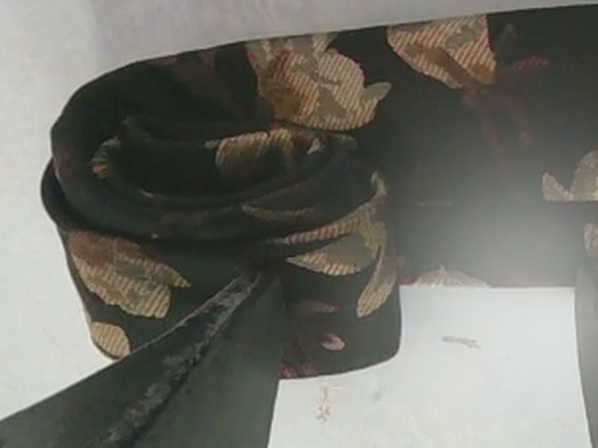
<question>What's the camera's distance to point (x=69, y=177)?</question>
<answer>Its depth is about 6.0 in.</answer>
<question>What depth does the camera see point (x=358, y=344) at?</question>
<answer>Point (x=358, y=344) sits about 5.9 in away.</answer>
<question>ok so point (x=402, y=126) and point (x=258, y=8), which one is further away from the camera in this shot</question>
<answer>The farther one is point (x=258, y=8).</answer>
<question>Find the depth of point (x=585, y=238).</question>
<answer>Roughly 5.3 in from the viewpoint.</answer>
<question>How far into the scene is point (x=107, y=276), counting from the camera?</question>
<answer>Maybe 6.0 in.</answer>
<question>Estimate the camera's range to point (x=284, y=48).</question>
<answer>Looks like 5.9 in.</answer>
